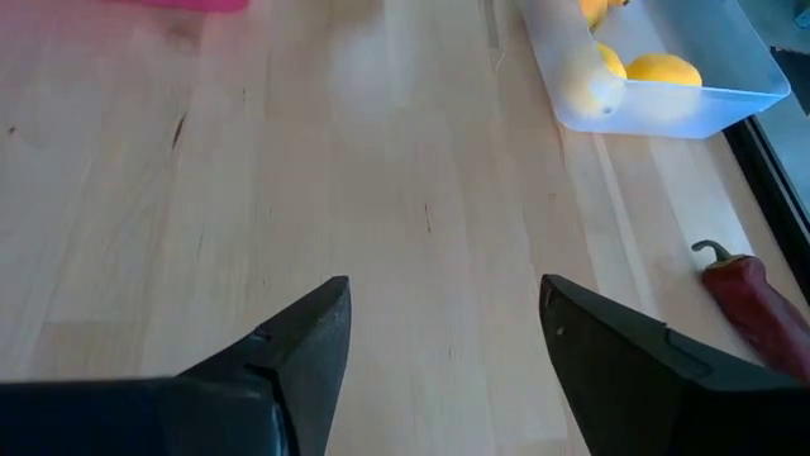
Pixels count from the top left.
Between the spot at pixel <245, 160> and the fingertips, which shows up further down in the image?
The fingertips.

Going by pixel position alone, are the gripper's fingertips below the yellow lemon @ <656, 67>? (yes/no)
Yes.

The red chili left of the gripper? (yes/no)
No.

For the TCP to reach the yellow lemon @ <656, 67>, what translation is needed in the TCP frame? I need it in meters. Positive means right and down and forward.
0.201, -0.060, 0.273

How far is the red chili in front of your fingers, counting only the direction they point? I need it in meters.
0.145

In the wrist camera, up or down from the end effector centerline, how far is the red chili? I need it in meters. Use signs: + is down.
0.100

